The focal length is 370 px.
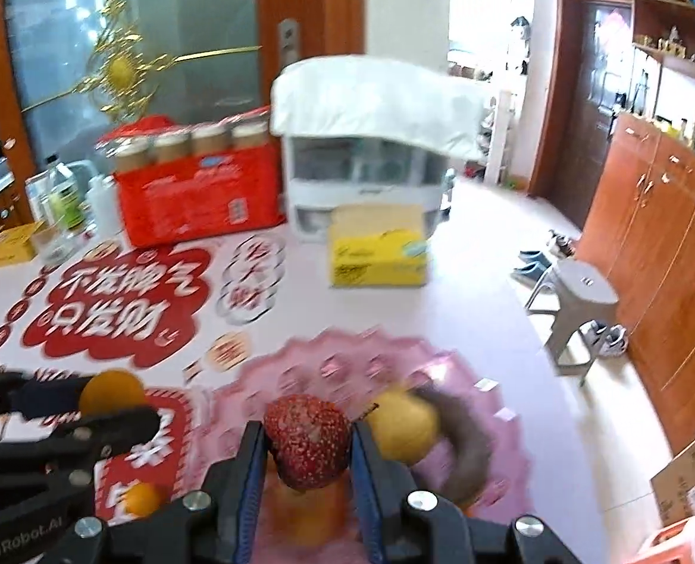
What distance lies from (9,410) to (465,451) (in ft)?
0.965

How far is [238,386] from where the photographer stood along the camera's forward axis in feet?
0.983

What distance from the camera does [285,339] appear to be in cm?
43.5

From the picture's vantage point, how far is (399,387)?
338 millimetres

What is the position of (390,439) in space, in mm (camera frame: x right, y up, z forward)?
(35, -120, 261)

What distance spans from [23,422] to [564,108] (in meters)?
3.514

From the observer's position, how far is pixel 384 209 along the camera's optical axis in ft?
1.705

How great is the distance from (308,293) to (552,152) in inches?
121.22

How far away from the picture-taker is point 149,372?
37.8 cm

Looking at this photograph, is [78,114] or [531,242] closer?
[78,114]

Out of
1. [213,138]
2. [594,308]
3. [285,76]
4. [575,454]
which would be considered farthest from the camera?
[594,308]

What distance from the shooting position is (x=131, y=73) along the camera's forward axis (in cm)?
56.3

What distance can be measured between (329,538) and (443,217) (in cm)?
62.8

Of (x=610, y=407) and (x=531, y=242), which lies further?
(x=531, y=242)

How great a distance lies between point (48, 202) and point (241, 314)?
587 millimetres

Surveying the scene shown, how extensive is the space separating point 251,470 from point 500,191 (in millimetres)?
3218

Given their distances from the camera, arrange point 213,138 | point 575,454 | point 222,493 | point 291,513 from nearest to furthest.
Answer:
point 222,493, point 291,513, point 575,454, point 213,138

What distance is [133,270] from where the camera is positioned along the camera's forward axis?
0.544 m

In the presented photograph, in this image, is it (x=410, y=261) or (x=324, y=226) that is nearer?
(x=410, y=261)

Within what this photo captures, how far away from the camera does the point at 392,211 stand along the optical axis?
52.0cm

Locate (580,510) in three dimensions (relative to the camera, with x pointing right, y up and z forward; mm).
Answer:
(253, -220, 263)

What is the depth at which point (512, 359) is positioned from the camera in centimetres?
42.7

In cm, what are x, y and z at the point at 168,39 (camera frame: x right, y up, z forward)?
(-33.1, 50.7, 54.7)
